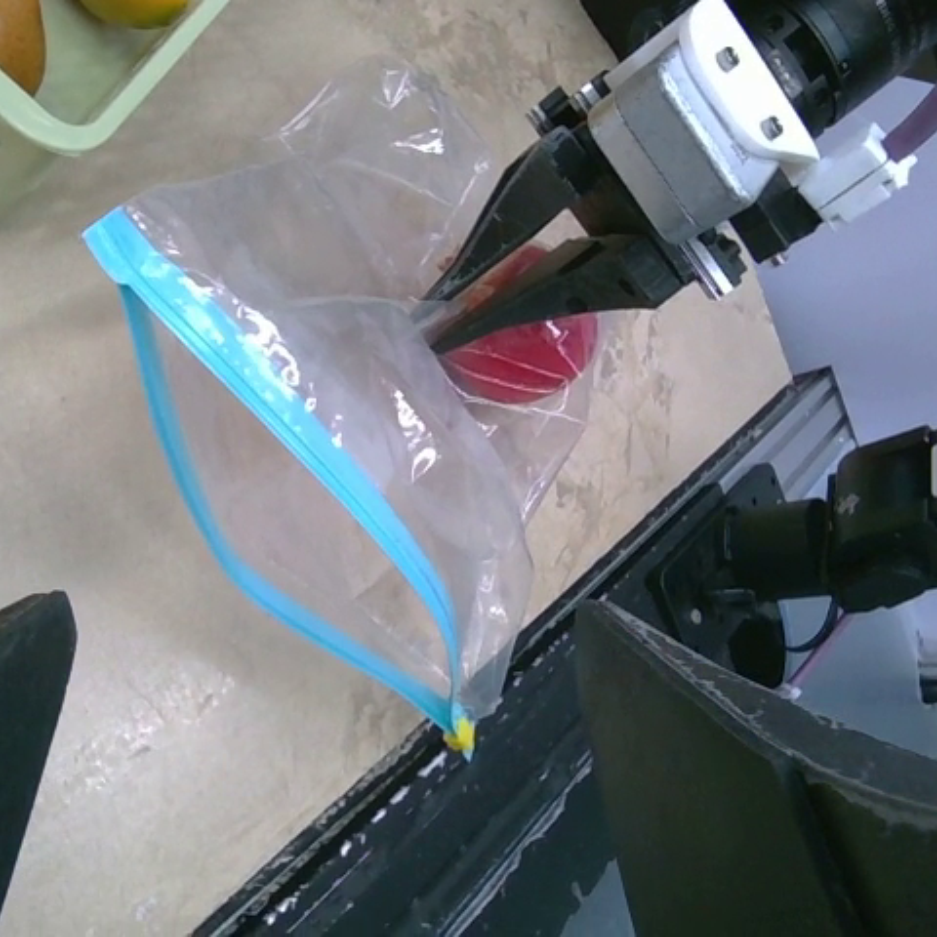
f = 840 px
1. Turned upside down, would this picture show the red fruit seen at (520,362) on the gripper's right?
no
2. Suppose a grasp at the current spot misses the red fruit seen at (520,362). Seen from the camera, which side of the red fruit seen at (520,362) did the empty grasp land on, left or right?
left
